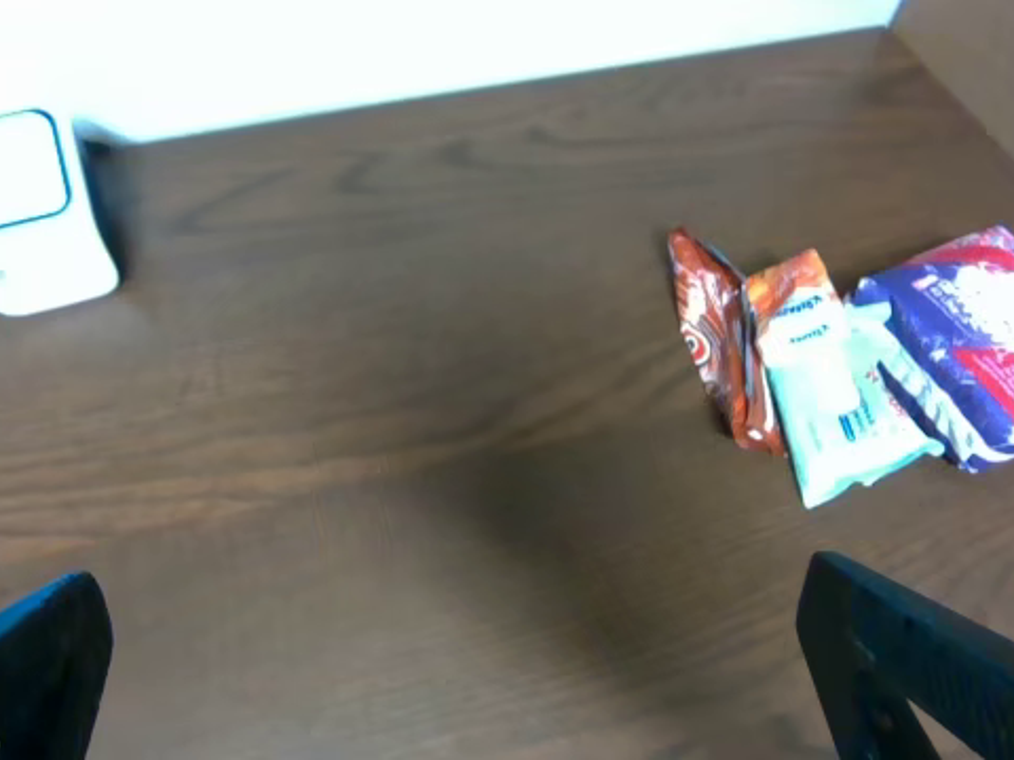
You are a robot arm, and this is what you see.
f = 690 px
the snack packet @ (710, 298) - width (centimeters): 3.7
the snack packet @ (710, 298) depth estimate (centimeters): 46.9
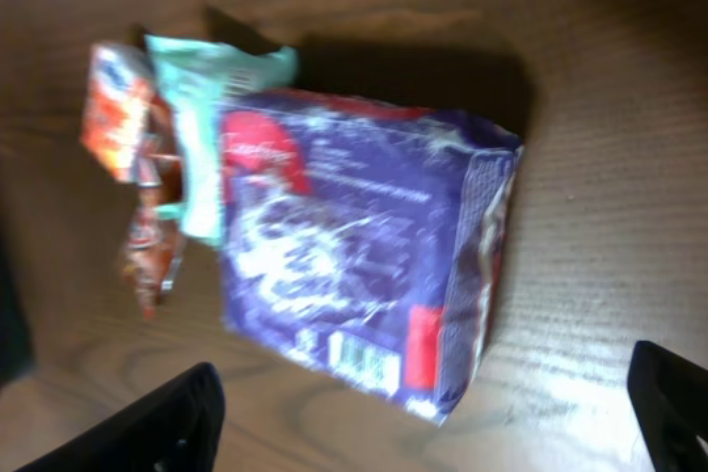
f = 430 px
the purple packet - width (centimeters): 11.7
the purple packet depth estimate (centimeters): 15.0
